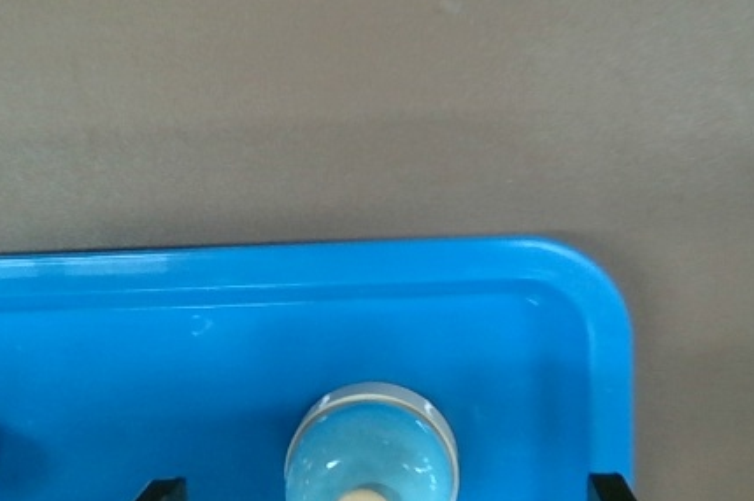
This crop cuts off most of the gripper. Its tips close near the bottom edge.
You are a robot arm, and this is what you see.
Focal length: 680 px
> Depth estimate for the blue bell, please. Roughly is fine. Write numbers in words.
Twenty-two centimetres.
> How far do I shift left or right to line up with the blue bell? Roughly is fine. Write numbers in words.
Left by one centimetre.
